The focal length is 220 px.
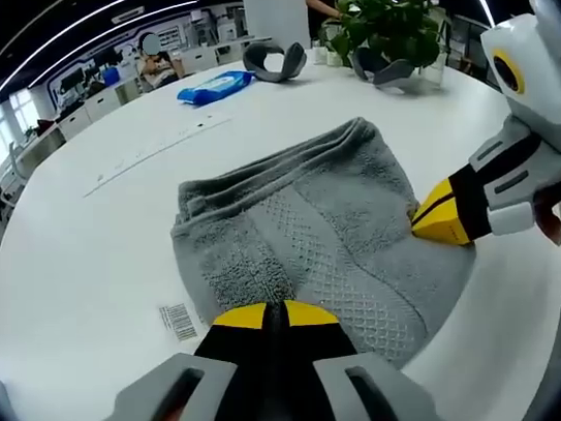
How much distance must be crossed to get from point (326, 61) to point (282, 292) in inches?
28.51

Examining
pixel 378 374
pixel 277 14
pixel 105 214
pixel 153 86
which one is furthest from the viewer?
pixel 277 14

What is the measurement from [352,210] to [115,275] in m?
0.216

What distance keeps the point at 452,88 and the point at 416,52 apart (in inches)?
12.53

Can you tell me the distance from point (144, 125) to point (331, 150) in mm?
441

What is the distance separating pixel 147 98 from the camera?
23.46 inches

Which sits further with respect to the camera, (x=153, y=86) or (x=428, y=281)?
(x=153, y=86)

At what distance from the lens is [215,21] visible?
233.3 cm

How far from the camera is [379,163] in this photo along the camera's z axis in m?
0.161

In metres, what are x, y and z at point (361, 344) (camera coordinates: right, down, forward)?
(0.042, 0.072, 0.095)

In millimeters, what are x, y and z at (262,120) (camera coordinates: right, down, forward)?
(-28, -140, 323)

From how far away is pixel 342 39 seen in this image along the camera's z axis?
44.2 centimetres

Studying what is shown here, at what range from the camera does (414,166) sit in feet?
0.728

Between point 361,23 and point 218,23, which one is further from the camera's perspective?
point 218,23

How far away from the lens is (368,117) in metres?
0.312

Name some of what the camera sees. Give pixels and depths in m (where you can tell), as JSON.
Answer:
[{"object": "blue packet", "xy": [214, 86], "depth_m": 0.429}, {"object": "potted green plant", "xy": [390, 24]}, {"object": "small barcode label", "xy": [177, 320], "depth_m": 0.132}, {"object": "large round white table", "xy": [85, 262]}, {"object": "grey towel", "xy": [312, 231], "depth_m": 0.139}]

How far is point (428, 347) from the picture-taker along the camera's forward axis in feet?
0.326

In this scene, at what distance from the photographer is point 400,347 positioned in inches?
3.61
